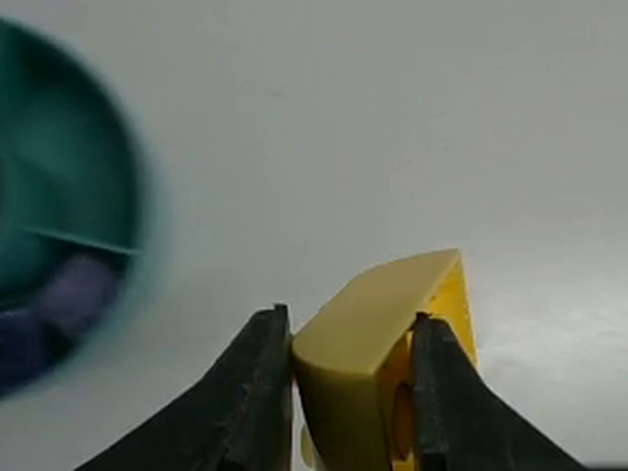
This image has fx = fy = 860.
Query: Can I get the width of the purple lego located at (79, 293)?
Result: around 3.1 centimeters
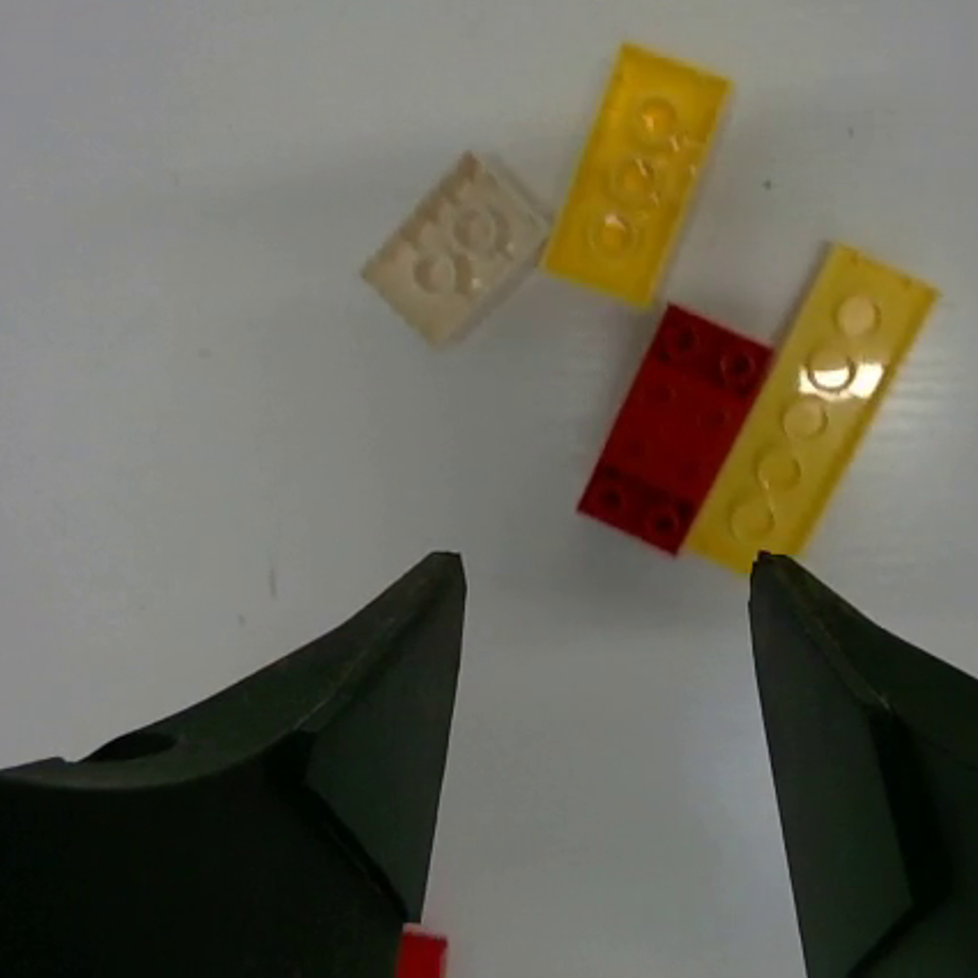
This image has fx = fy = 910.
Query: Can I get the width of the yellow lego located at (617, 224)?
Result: around 3.0 centimeters
